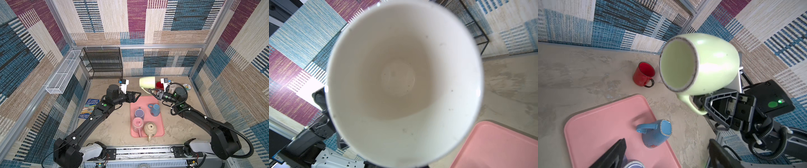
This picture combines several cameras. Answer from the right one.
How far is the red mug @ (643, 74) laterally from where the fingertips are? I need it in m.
Probably 0.10 m to the left.
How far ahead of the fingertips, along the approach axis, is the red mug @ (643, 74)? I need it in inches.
Approximately 13 in.
